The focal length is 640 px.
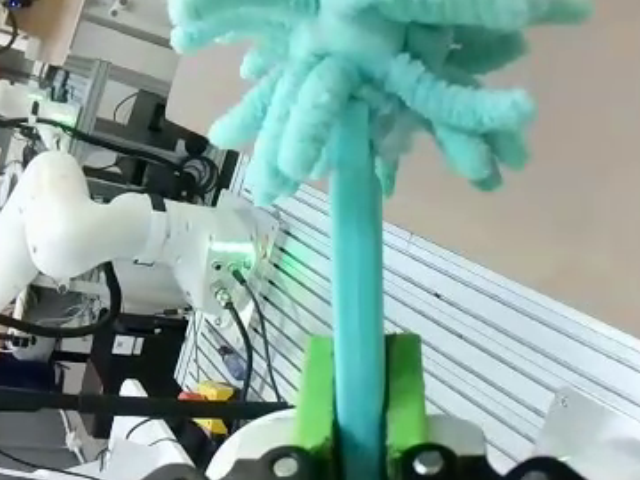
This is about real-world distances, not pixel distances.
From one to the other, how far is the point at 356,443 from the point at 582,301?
407mm

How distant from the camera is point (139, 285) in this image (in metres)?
2.760

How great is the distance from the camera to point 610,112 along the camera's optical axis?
1.553 feet

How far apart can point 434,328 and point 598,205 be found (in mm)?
340

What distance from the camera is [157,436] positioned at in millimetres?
1092

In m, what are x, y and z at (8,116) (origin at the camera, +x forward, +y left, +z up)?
(2.275, 1.220, 0.465)

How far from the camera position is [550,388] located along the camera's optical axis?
0.628 m

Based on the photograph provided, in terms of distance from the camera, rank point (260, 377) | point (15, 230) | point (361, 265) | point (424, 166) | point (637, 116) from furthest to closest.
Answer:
1. point (260, 377)
2. point (15, 230)
3. point (424, 166)
4. point (637, 116)
5. point (361, 265)

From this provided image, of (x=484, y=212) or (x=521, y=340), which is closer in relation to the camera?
(x=484, y=212)

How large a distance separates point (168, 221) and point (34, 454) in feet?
13.621

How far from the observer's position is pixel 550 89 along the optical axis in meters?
0.525

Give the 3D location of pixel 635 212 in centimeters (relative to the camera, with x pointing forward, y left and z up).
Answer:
(44.7, -23.8, 1.9)

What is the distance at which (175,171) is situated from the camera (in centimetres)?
265.5

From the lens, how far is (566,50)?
515mm

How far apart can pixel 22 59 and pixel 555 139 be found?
8.302 ft

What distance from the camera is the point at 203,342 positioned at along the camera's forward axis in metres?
1.225

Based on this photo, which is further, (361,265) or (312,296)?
(312,296)

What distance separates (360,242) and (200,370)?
1160 mm

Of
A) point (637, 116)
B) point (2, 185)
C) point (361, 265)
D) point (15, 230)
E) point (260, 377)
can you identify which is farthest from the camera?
point (2, 185)

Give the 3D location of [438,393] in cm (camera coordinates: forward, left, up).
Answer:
(75.0, -14.0, -18.6)

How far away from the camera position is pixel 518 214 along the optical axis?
53.7 centimetres

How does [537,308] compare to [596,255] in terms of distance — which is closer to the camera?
[596,255]

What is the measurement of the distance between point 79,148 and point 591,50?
2.245 m
